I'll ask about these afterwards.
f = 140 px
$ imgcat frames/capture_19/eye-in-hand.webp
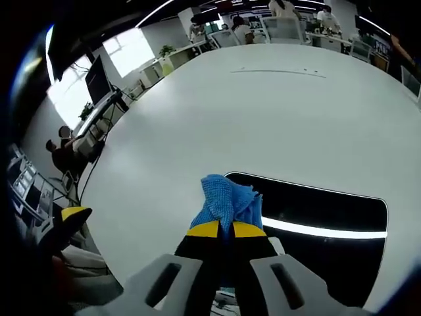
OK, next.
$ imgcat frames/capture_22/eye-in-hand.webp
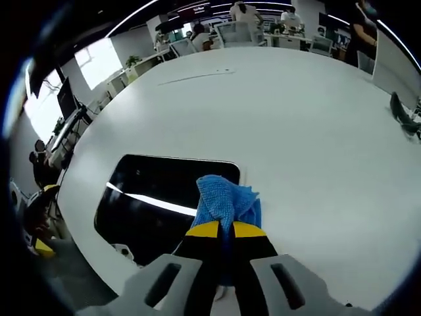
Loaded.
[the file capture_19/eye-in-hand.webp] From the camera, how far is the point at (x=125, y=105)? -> 67.4 cm.
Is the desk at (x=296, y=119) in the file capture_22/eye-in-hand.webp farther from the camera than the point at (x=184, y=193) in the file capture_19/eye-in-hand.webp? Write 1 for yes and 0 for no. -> 1
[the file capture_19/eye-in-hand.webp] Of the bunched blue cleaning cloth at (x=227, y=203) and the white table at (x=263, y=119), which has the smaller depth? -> The bunched blue cleaning cloth.
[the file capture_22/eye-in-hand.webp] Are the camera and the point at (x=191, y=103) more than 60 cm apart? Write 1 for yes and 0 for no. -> 0
